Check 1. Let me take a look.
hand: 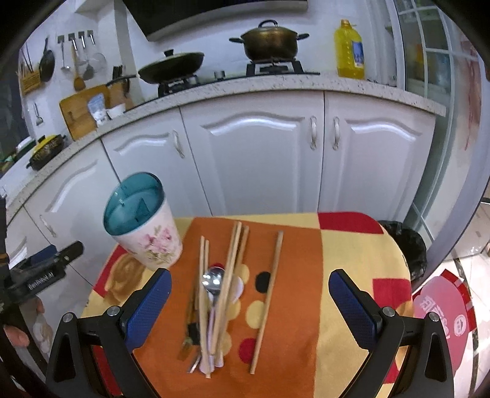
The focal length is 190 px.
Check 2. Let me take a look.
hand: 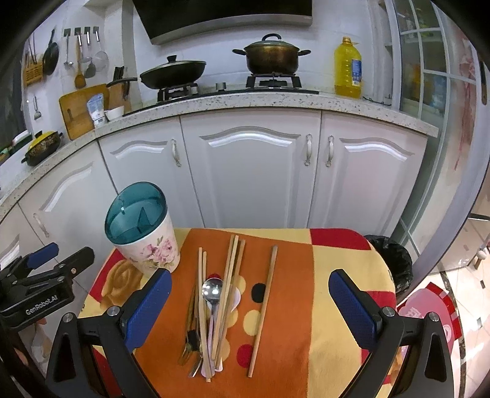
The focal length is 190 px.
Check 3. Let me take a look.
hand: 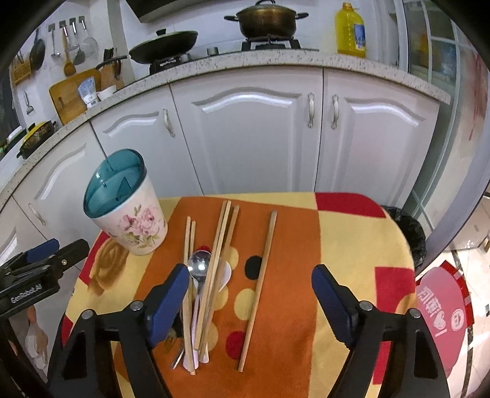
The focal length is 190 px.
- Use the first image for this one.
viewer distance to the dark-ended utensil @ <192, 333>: 21.9 cm.
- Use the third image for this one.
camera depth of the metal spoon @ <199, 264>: 23.6 cm.
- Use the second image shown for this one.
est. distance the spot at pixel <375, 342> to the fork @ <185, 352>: 25.4 cm.
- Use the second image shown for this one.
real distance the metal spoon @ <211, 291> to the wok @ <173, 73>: 81.0 cm.
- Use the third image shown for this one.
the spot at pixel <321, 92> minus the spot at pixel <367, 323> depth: 34.3 cm.
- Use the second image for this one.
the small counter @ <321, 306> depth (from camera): 25.3 cm.
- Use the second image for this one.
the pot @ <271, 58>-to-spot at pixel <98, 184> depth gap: 12.4 cm.
